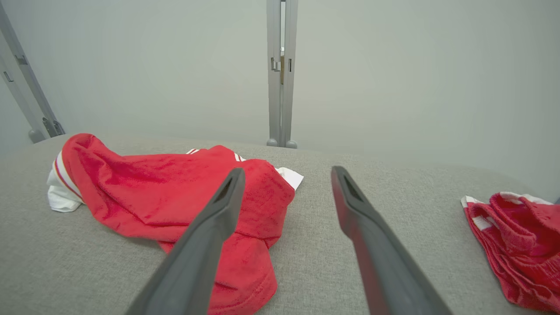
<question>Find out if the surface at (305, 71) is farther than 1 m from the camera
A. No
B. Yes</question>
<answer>A</answer>
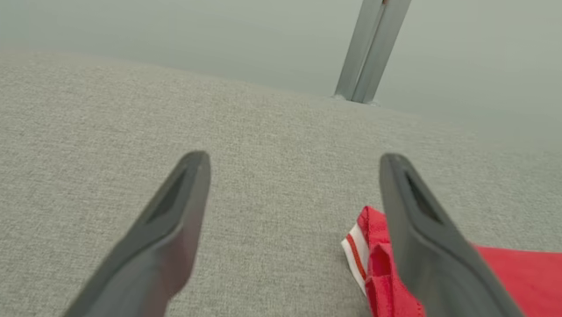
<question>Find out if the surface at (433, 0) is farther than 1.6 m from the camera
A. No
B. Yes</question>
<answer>A</answer>
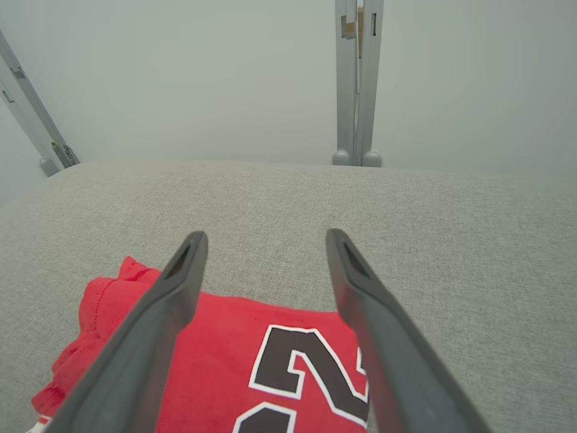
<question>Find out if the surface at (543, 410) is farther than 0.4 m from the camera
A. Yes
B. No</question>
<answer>B</answer>
